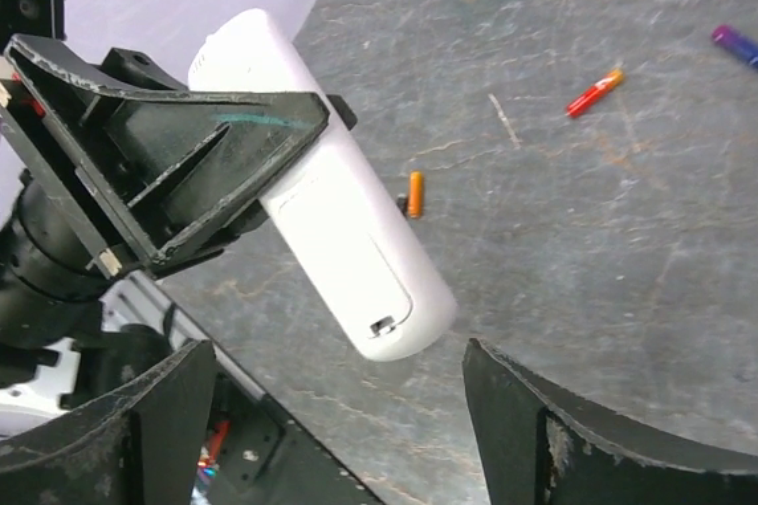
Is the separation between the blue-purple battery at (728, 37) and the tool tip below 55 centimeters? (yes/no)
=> Yes.
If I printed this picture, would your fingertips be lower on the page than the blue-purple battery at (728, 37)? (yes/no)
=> Yes.
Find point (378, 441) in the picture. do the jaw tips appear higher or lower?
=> Higher.
